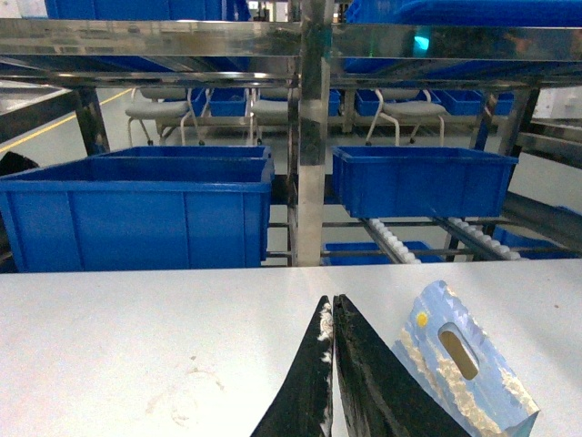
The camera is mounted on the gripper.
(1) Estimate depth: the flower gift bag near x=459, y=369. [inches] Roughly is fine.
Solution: 11 inches
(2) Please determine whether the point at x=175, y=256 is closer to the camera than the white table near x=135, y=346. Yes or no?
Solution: no
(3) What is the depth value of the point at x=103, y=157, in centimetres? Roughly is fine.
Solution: 94 centimetres
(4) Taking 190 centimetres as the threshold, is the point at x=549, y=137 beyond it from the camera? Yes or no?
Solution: no
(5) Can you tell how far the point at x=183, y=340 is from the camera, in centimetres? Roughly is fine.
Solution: 46 centimetres
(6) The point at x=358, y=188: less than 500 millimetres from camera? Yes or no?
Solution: no
